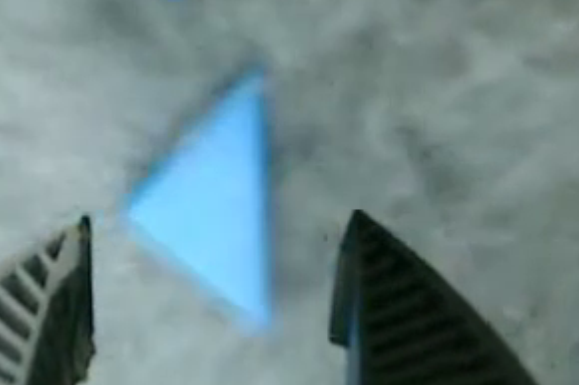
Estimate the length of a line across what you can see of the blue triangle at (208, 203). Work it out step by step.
Physical size ≈ 2.3 cm
Edge pixels: (128, 206), (266, 201)
Size in the image = √((266 − 128)² + (206 − 201)²) = 138 px
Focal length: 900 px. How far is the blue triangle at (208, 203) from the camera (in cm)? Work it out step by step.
Distance from the camera = focal length × physical size / size in the image = 900 × 2.3 / 138 = 15.0 cm
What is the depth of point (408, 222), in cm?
15.9
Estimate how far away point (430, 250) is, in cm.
16.1
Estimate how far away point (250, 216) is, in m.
0.150
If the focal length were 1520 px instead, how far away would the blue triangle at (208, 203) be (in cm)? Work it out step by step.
Distance from the camera = focal length × physical size / size in the image = 1520 × 2.3 / 138 = 25.3 cm
